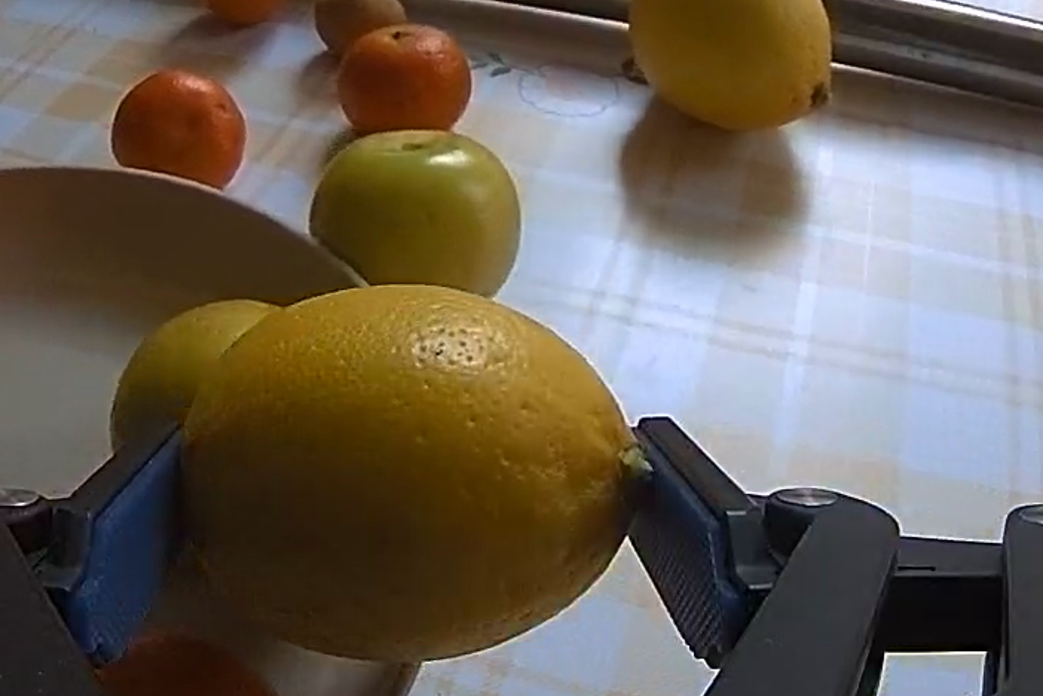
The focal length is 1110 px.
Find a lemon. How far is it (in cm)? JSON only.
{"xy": [406, 472], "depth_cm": 11.5}
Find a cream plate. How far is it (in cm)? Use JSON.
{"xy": [60, 263], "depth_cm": 26.5}
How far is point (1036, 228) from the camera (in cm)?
28.2
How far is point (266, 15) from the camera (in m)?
0.378
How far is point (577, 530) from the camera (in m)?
0.118
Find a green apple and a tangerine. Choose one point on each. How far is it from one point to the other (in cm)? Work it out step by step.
Green apple: at (424, 210), depth ≈ 24.1 cm
Tangerine: at (176, 122), depth ≈ 28.7 cm
Difference in the image plane ≈ 6.8 cm
Depth difference = 28.7 − 24.1 = 4.6 cm
Straight-line distance = √(difference in the image plane² + depth difference²) = √(6.8² + 4.6²) = 8.2 cm
